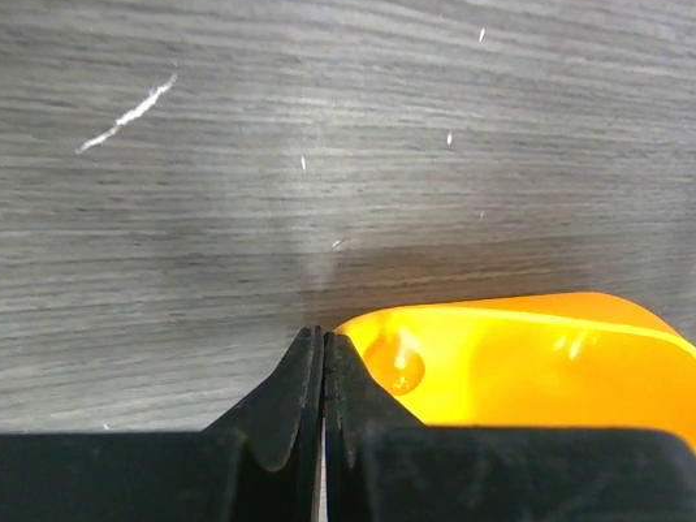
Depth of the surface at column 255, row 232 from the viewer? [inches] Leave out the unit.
5.6
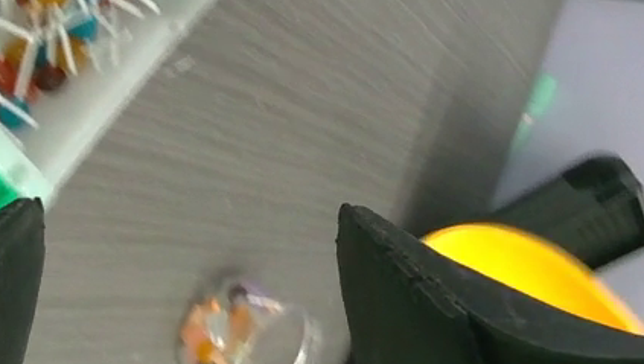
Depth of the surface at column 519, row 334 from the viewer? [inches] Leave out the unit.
3.1
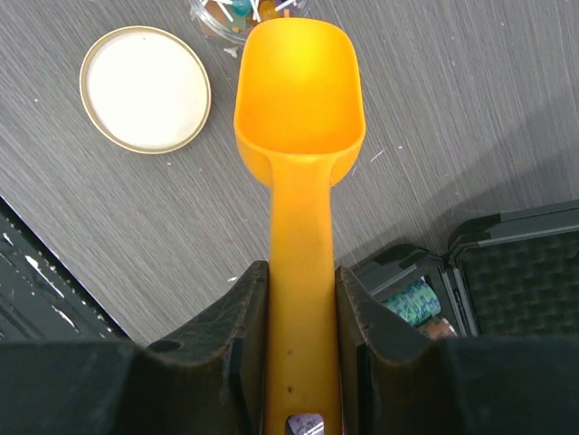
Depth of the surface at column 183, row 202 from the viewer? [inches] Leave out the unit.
12.5
